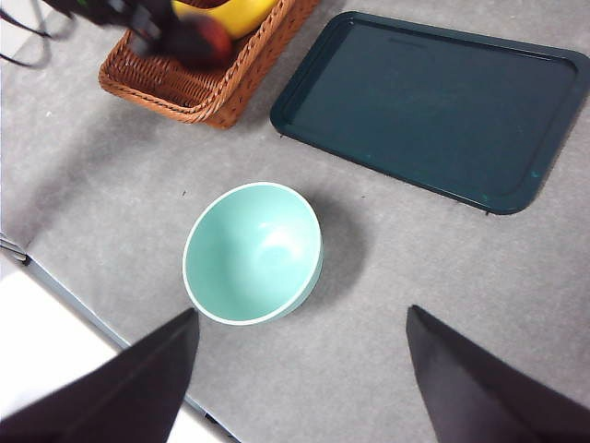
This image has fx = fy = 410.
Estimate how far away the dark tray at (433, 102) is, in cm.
41.2
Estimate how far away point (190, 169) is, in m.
0.461
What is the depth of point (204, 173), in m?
0.452
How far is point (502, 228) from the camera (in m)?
0.326
